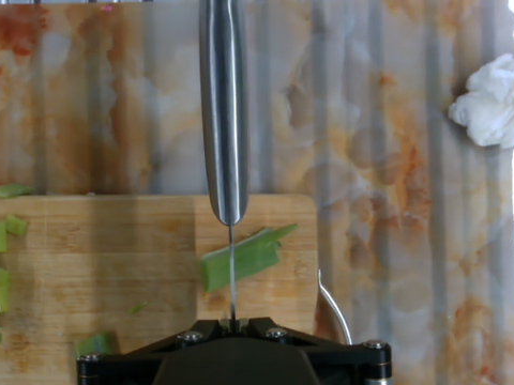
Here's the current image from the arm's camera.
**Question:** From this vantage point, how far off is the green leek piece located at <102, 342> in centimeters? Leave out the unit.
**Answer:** 33

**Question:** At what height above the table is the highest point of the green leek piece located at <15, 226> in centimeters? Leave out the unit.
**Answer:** 2

